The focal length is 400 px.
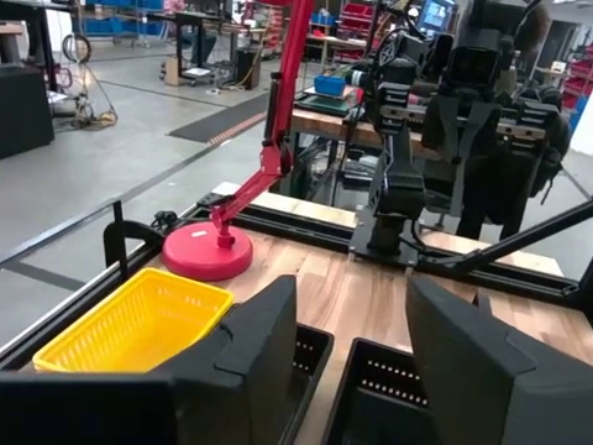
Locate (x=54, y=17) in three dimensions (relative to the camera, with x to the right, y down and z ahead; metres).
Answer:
(-2.486, -2.112, 4.268)

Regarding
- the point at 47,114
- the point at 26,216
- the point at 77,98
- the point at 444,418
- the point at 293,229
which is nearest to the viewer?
the point at 444,418

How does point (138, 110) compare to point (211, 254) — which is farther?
point (138, 110)

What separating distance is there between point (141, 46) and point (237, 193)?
641.4 centimetres

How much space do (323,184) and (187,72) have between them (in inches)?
161.96

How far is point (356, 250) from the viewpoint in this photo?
73.4 cm

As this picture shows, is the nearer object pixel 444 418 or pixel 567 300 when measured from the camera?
pixel 444 418

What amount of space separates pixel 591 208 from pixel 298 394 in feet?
1.783

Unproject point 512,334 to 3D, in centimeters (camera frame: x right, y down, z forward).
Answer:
(3.8, 2.0, 6.8)

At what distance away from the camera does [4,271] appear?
200.6 centimetres

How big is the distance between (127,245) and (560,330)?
2.398 ft

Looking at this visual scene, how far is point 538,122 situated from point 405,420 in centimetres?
33.0

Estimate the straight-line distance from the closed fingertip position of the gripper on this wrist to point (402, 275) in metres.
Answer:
0.630

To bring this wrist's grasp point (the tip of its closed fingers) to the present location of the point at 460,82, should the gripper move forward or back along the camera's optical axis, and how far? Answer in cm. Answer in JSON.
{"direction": "forward", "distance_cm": 28.4}

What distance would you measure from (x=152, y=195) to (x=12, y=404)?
3.000m

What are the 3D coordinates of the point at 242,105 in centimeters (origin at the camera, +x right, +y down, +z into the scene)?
(-69.2, -152.3, 528.5)

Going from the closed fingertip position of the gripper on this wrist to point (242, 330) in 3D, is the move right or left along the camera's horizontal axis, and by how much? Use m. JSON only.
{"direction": "left", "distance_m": 0.026}

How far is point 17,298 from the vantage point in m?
1.853

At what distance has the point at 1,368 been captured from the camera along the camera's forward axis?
444mm

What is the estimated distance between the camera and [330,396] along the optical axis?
419mm

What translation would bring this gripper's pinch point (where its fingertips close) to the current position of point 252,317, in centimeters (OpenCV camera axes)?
(-2.5, -0.2, -3.0)

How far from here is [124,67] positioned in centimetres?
592.8

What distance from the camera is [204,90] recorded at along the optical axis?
5.742 m

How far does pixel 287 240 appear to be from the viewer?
77.8 centimetres

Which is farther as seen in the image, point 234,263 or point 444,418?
point 234,263

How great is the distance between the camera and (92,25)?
5.396 m

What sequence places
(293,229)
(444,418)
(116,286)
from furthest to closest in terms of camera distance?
(293,229), (116,286), (444,418)
